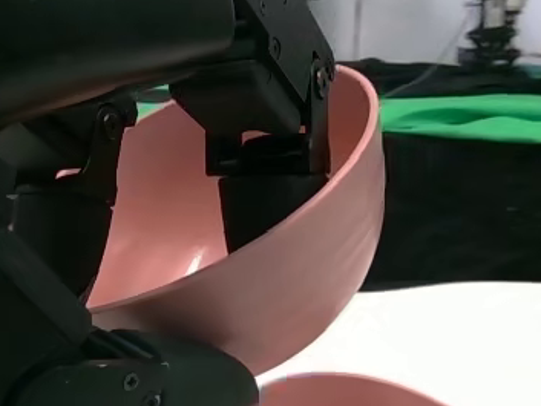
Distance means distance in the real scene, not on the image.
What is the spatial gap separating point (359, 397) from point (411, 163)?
55.0 centimetres

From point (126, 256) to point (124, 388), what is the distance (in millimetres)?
134

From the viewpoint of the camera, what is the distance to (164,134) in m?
0.236

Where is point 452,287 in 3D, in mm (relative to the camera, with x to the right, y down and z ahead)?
(163, 76, 551)

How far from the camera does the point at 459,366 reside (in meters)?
0.418

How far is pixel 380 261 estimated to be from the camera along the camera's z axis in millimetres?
819

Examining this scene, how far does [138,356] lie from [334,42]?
1916mm

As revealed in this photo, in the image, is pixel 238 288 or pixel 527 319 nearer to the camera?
pixel 238 288

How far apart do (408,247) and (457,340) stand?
0.362m

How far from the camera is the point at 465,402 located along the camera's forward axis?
1.237 ft

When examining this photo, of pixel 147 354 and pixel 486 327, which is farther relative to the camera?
pixel 486 327

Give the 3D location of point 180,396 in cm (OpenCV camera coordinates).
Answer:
(-1.6, 3.4, 10.7)

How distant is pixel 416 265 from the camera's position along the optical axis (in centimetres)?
81.6

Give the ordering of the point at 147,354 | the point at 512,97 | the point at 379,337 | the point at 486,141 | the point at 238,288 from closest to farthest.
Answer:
the point at 147,354, the point at 238,288, the point at 379,337, the point at 486,141, the point at 512,97

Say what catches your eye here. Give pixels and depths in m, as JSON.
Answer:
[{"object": "held bowl", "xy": [314, 255], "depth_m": 0.133}]

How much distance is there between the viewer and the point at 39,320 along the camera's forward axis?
8.9 cm

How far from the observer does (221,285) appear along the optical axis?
12.4 cm

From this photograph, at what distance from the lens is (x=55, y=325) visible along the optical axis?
9.1cm
